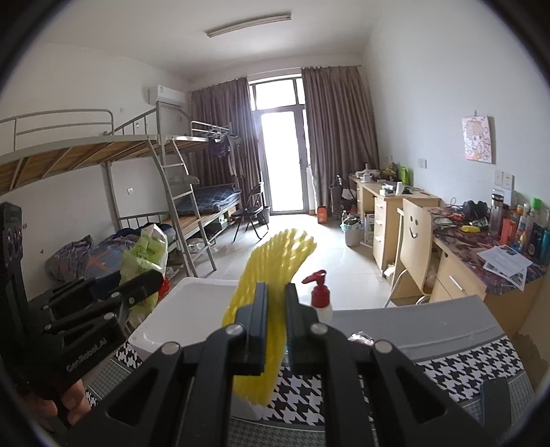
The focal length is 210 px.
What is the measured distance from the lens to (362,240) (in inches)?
96.09

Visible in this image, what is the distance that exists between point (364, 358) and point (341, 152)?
3694 millimetres

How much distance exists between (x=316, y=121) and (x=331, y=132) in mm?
326

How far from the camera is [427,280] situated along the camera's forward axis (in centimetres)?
84.2

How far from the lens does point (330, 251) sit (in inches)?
95.63

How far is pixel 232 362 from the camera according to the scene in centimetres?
6.3

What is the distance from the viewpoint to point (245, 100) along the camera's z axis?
3.227 metres

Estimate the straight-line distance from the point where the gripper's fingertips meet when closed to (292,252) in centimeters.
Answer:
2.7

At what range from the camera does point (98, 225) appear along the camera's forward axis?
1787mm

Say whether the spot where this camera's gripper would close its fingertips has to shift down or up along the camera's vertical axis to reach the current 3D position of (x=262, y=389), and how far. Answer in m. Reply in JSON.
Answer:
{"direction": "down", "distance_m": 0.040}

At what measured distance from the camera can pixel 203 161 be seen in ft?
12.321

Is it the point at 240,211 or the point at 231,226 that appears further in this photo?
the point at 231,226

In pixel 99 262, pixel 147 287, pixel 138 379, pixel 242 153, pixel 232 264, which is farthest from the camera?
pixel 242 153

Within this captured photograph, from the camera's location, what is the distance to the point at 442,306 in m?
0.381

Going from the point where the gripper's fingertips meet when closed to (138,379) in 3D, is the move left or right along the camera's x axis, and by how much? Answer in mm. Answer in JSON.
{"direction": "left", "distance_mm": 45}

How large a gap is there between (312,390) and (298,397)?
2.7 cm

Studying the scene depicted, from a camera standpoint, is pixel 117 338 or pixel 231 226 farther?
pixel 231 226

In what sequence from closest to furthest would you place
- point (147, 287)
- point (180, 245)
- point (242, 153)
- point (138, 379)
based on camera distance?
point (138, 379)
point (147, 287)
point (180, 245)
point (242, 153)

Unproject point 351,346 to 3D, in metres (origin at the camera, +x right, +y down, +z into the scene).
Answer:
(0.028, 0.041, 0.066)

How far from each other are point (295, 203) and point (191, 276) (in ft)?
7.965

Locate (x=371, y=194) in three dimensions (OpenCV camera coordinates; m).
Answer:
(1.151, -0.478, 2.305)

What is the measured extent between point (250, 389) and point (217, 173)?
13.299 feet

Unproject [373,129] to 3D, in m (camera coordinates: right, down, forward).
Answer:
(1.687, -1.811, 3.003)

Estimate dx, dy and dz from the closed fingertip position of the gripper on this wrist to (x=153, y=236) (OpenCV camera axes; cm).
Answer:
(-11.0, -3.5, 3.8)

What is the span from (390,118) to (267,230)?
2502 mm

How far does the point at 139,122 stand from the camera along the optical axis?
2233mm

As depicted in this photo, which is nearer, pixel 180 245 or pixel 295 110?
pixel 180 245
